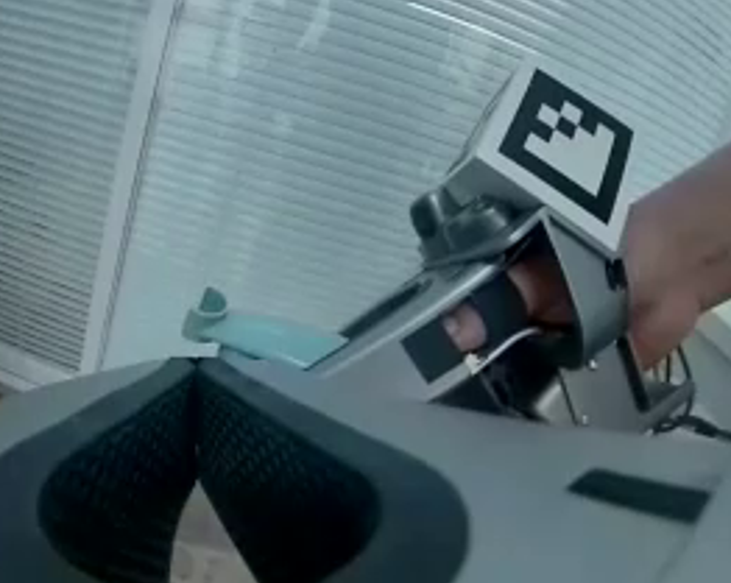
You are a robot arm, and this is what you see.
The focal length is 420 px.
Operator: I want to know how far point 227,124 is from the camera.
Options: 22.4 inches | 38.3 inches
Robot: 22.4 inches
Operator: Report the depth value at point 380,380.
Options: 6.5 inches | 24.8 inches | 48.3 inches | 12.7 inches
Robot: 6.5 inches
Operator: For the log: distance between point 403,196 and point 227,124?
Options: 12.0 inches | 1.1 inches | 2.5 inches | 5.5 inches
Robot: 12.0 inches
Operator: Point 20,350 — depth?
Options: 9.1 inches | 28.5 inches | 16.1 inches
Robot: 28.5 inches
Operator: Estimate the distance between the camera and point 29,372.
Options: 64.4 inches | 29.4 inches
Robot: 29.4 inches
Operator: Need to know the nearer one: point 241,115 or point 403,196.
Options: point 241,115 | point 403,196
Robot: point 241,115
Operator: Give the depth of point 380,230 relative to the camera.
Options: 28.5 inches | 57.8 inches
Robot: 28.5 inches
